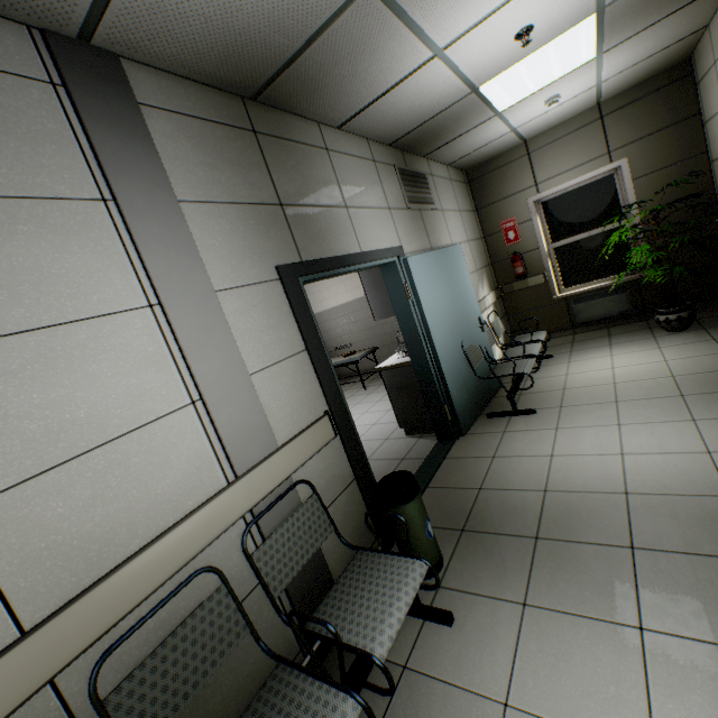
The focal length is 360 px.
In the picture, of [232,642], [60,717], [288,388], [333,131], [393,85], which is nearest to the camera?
[60,717]

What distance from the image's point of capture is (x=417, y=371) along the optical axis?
3922mm

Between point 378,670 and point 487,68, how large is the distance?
440 cm

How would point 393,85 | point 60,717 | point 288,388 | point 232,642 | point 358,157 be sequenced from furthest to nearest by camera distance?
1. point 358,157
2. point 393,85
3. point 288,388
4. point 232,642
5. point 60,717

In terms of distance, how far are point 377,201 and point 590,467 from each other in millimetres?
3011

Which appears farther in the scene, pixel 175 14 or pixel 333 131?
pixel 333 131

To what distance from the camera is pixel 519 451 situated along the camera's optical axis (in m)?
3.34

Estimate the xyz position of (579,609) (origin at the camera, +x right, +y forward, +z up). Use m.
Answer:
(1.11, 1.80, -1.26)

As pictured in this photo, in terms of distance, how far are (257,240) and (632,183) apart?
5.82 meters

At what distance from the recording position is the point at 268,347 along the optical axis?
7.06 feet

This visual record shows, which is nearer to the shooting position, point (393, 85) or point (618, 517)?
point (618, 517)

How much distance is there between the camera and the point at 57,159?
1.47 metres

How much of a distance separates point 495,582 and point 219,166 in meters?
2.93

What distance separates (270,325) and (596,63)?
4515 mm

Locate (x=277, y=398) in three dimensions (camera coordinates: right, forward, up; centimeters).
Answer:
(-48, 213, -24)

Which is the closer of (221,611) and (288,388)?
(221,611)

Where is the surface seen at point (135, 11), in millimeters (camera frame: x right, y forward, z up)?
(-965, 1548, 1497)

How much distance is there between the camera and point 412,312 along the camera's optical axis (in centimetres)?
373

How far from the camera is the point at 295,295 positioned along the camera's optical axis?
2375 mm

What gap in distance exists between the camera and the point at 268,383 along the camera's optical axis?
2.10 meters

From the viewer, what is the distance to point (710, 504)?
83.5 inches

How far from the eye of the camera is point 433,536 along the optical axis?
2336 millimetres

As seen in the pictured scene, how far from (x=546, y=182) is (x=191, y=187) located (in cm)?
584
